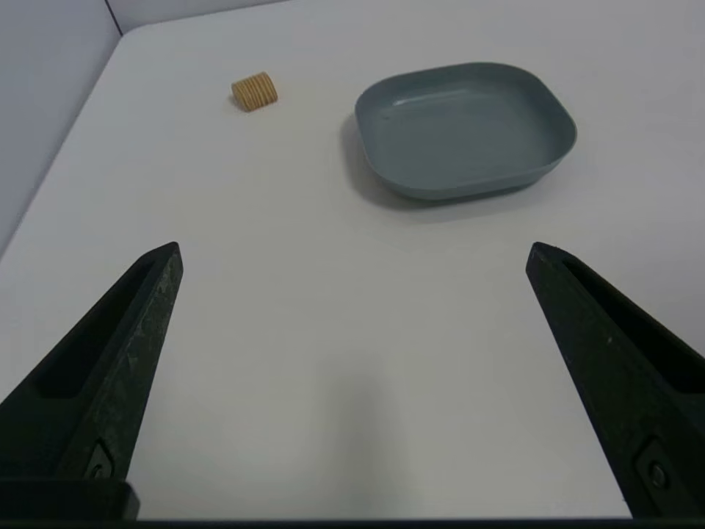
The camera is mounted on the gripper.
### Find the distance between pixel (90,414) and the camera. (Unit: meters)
0.07 m

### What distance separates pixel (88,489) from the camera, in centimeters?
6 cm

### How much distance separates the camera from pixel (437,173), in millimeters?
322 mm

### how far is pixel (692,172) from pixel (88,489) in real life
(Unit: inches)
14 in

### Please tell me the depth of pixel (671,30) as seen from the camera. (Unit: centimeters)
41 cm

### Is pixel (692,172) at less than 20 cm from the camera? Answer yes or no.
no

